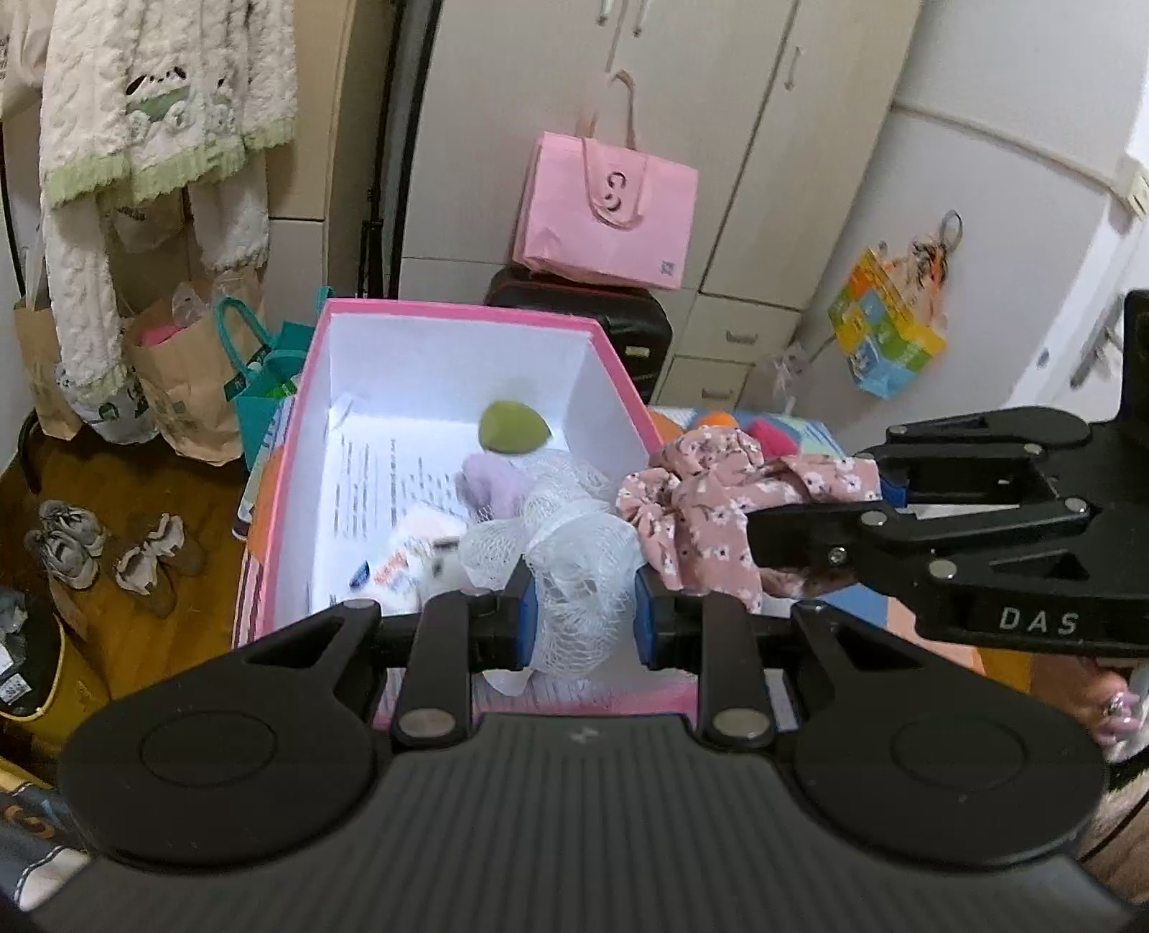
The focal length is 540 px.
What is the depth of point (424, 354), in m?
0.382
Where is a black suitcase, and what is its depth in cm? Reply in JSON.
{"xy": [636, 325], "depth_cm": 99.0}
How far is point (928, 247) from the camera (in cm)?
87.2
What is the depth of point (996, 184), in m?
0.720
